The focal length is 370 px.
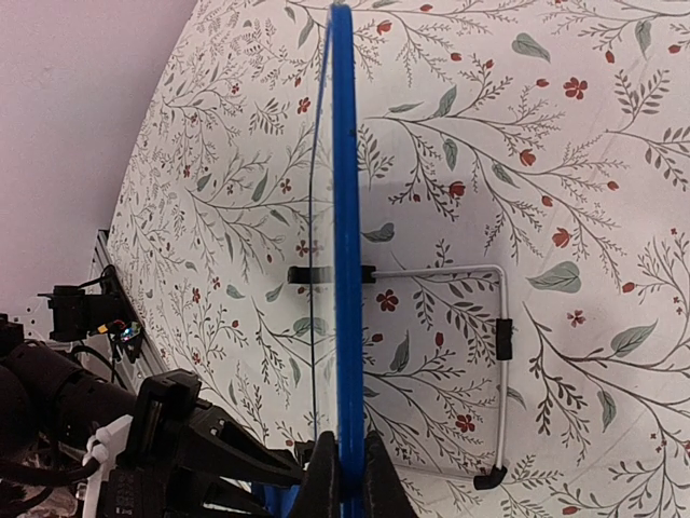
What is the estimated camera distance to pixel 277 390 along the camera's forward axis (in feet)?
1.07

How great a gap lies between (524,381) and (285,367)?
20.7cm

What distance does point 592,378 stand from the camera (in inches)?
7.10

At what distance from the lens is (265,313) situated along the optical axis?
1.115 feet

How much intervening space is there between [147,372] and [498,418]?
0.51 metres

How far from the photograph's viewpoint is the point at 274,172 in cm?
34.3

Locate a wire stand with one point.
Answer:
(504, 345)

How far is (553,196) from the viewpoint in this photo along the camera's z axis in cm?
20.1

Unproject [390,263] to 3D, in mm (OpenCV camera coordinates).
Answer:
(32, 5, 266)

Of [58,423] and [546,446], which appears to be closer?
[58,423]

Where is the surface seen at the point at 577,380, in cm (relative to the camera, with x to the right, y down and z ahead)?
(14.1, 7.5, 18.6)

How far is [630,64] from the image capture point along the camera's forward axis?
0.17 m

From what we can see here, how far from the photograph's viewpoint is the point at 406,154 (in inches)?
10.34

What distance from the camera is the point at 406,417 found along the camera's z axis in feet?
0.82

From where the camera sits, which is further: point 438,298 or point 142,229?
point 142,229

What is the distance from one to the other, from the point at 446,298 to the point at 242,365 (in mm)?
227

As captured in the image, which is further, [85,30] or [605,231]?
[85,30]

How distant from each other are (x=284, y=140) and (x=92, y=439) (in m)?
0.29
